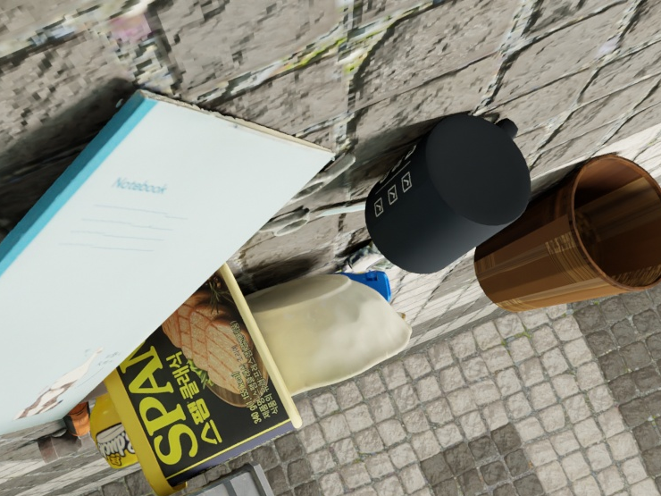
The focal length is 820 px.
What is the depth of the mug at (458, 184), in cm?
50.9
